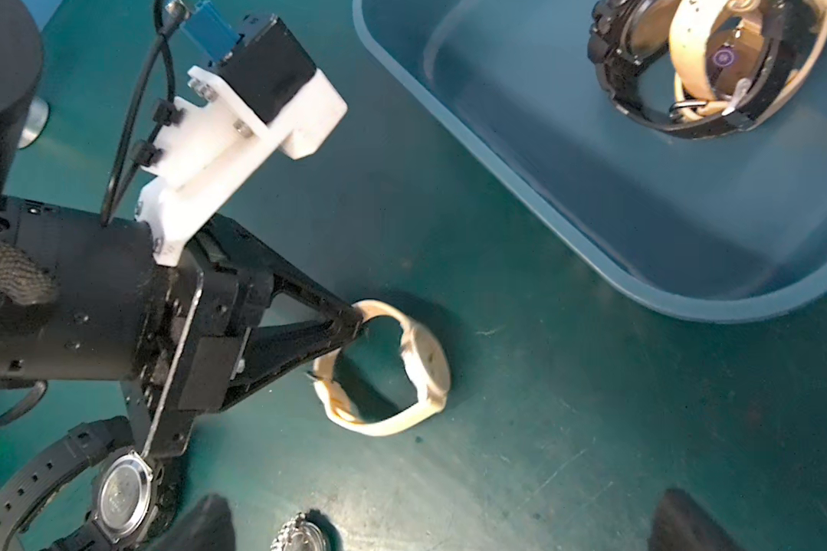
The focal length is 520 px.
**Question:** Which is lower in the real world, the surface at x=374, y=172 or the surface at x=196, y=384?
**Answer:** surface at x=374, y=172

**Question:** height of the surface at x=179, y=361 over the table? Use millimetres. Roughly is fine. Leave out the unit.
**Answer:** 108

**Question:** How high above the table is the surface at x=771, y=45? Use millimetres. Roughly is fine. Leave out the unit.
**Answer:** 44

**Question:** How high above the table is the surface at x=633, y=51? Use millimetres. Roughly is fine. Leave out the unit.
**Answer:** 30

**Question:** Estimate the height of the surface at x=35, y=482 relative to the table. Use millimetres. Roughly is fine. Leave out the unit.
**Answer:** 65

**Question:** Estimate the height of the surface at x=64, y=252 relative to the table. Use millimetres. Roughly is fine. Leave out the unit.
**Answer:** 143

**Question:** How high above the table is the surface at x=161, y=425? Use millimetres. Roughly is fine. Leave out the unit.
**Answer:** 96

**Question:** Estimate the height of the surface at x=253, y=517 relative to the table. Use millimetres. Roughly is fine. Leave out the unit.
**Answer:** 0

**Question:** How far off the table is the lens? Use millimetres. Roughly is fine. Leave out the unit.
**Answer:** 242

